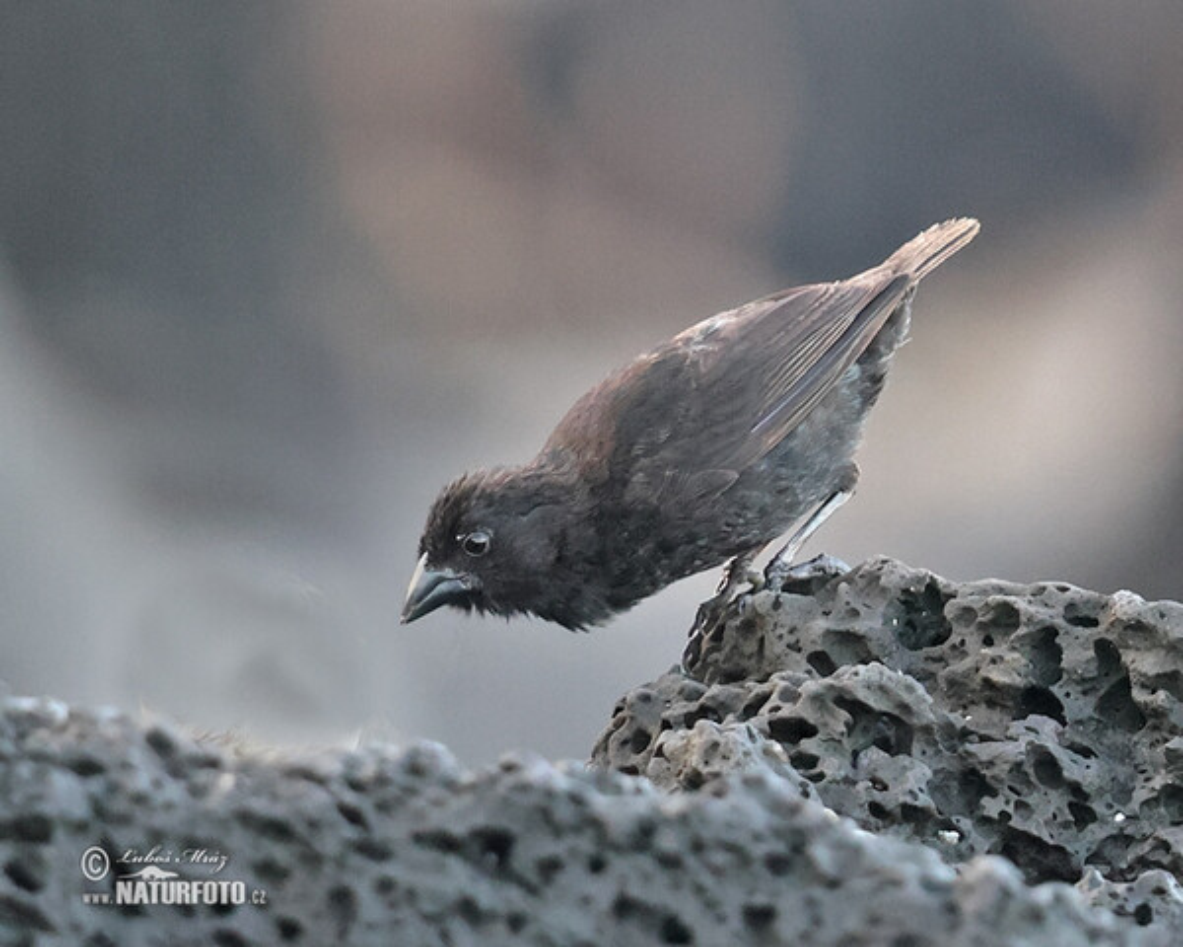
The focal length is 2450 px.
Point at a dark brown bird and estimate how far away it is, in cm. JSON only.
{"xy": [683, 456], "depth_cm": 43.9}
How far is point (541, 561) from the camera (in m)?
0.433
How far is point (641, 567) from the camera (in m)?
0.437
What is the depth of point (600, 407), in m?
0.445
